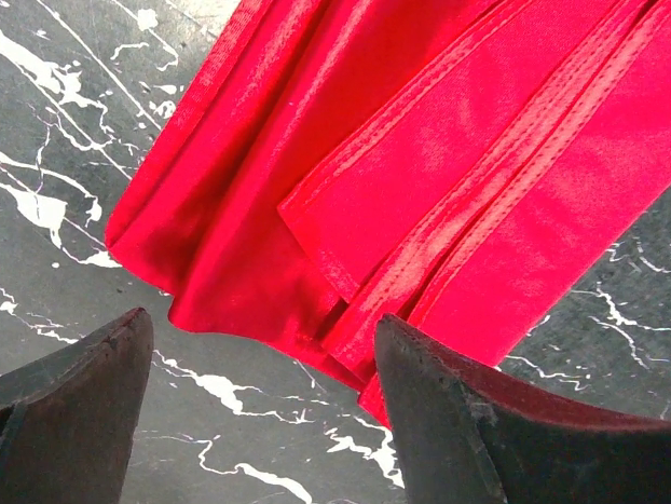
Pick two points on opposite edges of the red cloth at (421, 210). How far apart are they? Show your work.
Physical span ≈ 20.5 cm
Endpoints: (114, 210), (642, 210)
Span in the image = 642 - 114 = 528 px
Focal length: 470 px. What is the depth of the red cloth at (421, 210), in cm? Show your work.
Depth = focal length × physical span / span in the image = 470 × 20.5 / 528 = 18.2 cm
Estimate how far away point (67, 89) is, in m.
0.163
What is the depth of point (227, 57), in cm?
16.2
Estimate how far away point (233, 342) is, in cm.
20.7
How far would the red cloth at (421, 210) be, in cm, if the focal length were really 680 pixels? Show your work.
Depth = focal length × physical span / span in the image = 680 × 20.5 / 528 = 26.4 cm
